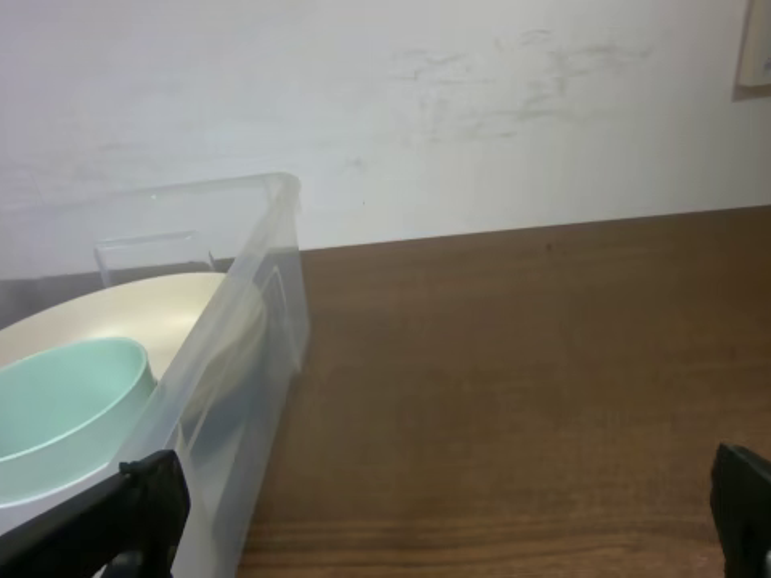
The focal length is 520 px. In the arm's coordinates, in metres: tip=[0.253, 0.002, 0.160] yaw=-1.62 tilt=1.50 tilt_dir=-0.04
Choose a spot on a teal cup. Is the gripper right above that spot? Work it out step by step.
Teal cup: at (37, 408)
Going straight down, the gripper lands: below the picture
Error right in the picture ≈ -0.181 m
Error up in the picture ≈ 0.103 m
Picture right, in the arm's axes = (cos(yaw), sin(yaw)) = (cos(-1.62), sin(-1.62)) = (-0.049, -0.999)
Picture up, in the arm's axes = (-sin(yaw), cos(yaw)) = (0.999, -0.049)
Move = error right * picture right + error up * picture up = -0.181 * (-0.049, -0.999) + 0.103 * (0.999, -0.049) = (0.112, 0.176) m
New position = tip + move = (0.253, 0.002) + (0.112, 0.176) = (0.365, 0.178) m
Distance to move = sqrt(0.112^2 + 0.176^2) = 0.209 m
Lined up (within 0.02 m)? 0.209 >= 0.02, so no
